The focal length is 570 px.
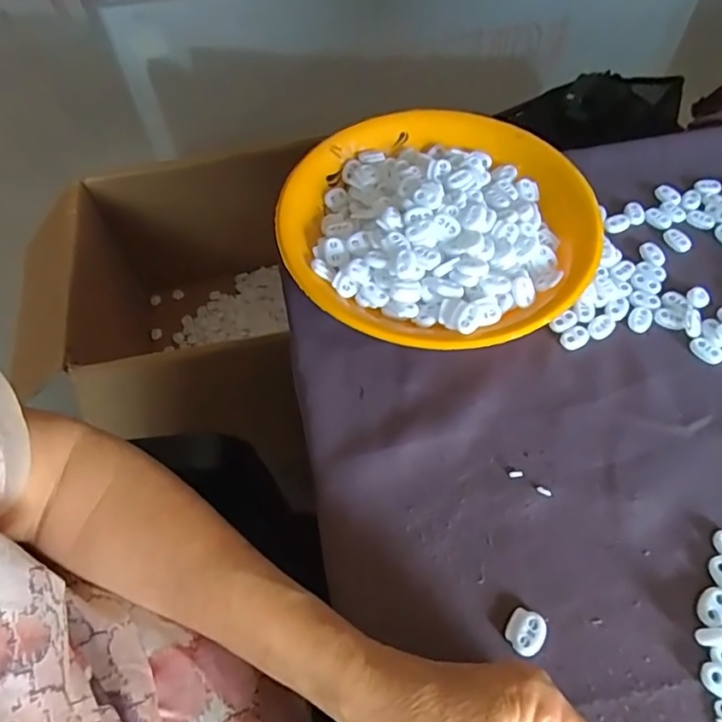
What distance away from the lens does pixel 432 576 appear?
33.8cm

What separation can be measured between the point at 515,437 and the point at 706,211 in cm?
28.0

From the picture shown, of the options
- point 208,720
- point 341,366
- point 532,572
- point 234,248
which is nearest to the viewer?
point 208,720

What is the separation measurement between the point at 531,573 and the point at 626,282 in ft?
0.78

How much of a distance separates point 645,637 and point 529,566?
0.07m

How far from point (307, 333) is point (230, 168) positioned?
0.59 meters

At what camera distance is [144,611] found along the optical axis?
0.31 metres

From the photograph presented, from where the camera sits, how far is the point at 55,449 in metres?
0.30

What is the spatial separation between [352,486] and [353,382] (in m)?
0.08

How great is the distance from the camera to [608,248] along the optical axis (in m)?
0.45

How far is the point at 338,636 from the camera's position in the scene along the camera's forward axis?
0.871ft

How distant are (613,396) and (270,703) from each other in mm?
286

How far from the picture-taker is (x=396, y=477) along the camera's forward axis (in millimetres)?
364

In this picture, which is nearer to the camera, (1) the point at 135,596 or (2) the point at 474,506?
(1) the point at 135,596

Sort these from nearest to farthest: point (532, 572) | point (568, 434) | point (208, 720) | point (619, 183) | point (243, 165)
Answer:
point (208, 720) < point (532, 572) < point (568, 434) < point (619, 183) < point (243, 165)

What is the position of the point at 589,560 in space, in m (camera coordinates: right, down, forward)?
(0.135, 0.118, 0.339)

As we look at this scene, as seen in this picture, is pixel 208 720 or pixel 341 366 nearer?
pixel 208 720

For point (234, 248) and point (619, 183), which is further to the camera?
point (234, 248)

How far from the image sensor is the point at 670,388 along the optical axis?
15.54 inches

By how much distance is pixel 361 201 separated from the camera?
0.46 meters

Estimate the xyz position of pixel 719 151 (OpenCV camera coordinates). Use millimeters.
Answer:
(336, -197, 519)

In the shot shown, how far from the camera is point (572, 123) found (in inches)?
31.36

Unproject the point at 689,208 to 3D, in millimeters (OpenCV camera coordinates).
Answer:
(284, -132, 480)
